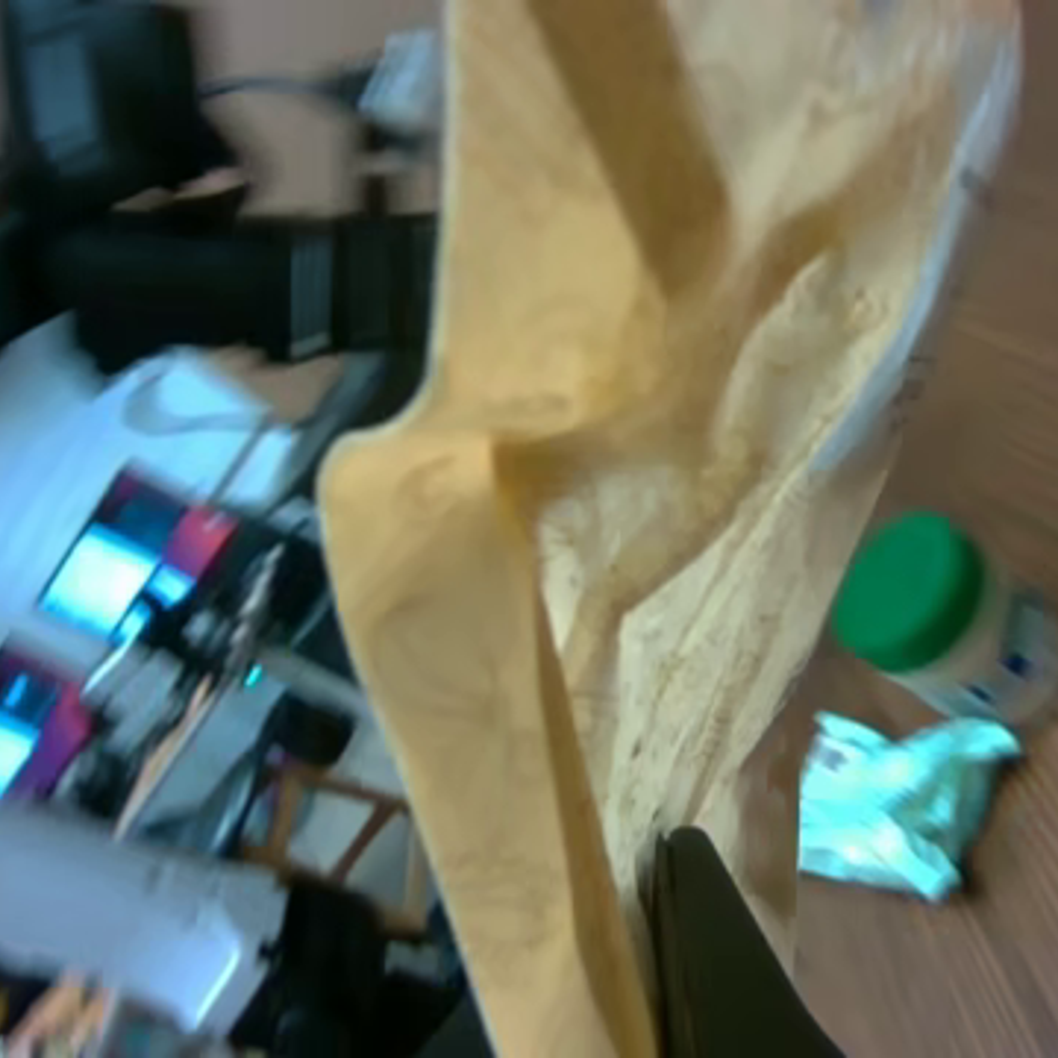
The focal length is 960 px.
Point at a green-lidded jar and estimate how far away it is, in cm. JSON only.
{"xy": [938, 618], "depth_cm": 35.7}
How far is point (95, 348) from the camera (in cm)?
36.9
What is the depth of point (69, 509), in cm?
245.9
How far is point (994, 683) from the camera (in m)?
0.376
